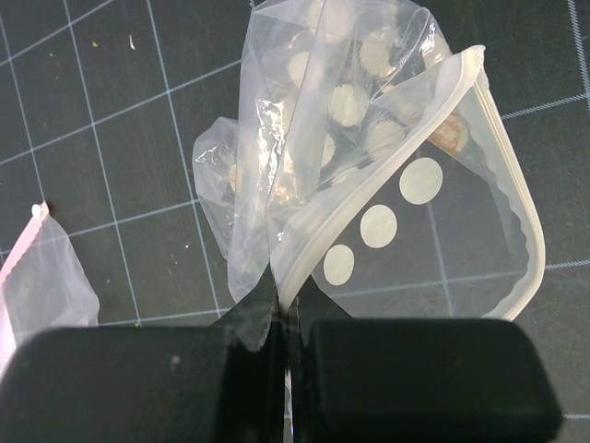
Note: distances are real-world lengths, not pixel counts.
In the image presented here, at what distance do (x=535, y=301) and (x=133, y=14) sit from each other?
428 millimetres

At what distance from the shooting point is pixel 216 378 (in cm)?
3.1

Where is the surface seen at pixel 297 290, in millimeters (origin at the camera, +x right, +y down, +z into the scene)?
(0, 19, 106)

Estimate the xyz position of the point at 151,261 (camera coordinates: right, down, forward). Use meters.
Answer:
(-0.149, 0.039, 0.373)

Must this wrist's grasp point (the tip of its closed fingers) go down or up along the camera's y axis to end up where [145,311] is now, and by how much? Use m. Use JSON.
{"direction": "down", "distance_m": 0.075}

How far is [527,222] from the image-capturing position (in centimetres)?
24.9

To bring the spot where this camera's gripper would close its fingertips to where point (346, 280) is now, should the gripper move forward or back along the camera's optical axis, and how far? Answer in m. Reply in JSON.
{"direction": "forward", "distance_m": 0.152}

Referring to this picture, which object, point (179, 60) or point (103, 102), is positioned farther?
point (103, 102)

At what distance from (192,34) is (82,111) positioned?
0.509 feet

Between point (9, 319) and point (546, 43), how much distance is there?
24.74 inches

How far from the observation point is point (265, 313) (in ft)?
0.292

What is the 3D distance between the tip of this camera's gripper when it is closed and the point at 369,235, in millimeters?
155

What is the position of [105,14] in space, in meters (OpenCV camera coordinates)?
(-0.192, -0.211, 0.361)

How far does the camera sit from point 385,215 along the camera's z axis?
284 mm

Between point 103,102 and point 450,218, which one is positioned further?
point 103,102

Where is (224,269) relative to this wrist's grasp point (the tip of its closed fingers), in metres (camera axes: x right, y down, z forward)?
(-0.064, 0.026, 0.193)

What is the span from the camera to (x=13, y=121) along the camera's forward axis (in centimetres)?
42.6

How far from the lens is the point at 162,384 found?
0.031 metres

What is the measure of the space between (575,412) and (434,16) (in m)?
0.297

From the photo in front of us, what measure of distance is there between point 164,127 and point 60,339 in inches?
13.74

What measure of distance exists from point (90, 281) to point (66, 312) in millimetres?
51

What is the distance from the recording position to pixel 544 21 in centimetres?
23.4

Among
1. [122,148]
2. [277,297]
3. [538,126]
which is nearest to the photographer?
[277,297]

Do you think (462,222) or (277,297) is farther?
(462,222)

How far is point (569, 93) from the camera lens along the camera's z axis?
0.234 m

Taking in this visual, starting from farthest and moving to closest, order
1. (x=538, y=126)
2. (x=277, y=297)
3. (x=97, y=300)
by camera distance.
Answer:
(x=97, y=300), (x=538, y=126), (x=277, y=297)

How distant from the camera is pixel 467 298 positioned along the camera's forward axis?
10.60 inches
